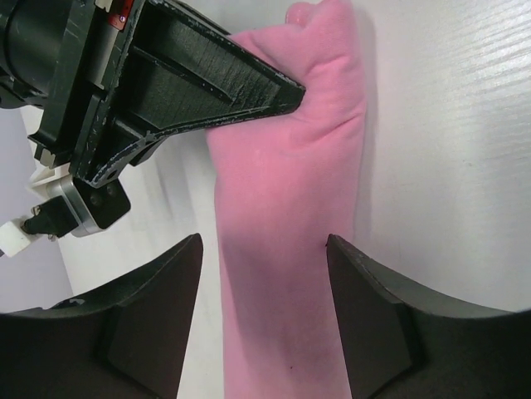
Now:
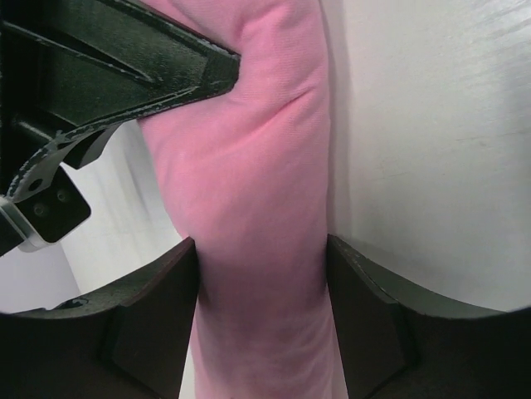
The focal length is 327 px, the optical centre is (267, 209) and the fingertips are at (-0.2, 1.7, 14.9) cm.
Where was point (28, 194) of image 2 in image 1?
[105, 181]
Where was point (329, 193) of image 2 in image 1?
[354, 198]
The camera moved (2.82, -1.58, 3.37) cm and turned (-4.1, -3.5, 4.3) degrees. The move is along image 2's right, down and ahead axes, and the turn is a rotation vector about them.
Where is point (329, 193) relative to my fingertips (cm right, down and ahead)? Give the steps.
Match in image 1: (354, 198)
Lens distortion: small
With the camera's turn undone = (354, 198) rotated by (4.1, 3.5, -4.3) degrees = (374, 167)
Shift in x = 374 - 329 = 45 px
Pixels from centre = 374 - 267 = 107 px
Depth = (focal length × move right - pixels from centre × move ahead) / shift = (327 × 2.82 - 107 × 3.37) / 45 = (922.14 - 360.59) / 45 = 561.55 / 45 = 12.5 cm
Right of the camera = (x - centre x) × depth / focal length = (329 - 267) × 12.5 / 327 = 2.4 cm
Down from the camera = (y - centre y) × depth / focal length = (193 - 209) × 12.5 / 327 = -0.6 cm
From the fingertips = (right, down, depth) - fingertips = (2.4, -0.6, 12.5) - (-0.2, 1.7, 14.9) = (2.6, -2.3, -2.4) cm
If I closed now, would that point be between the fingertips? no
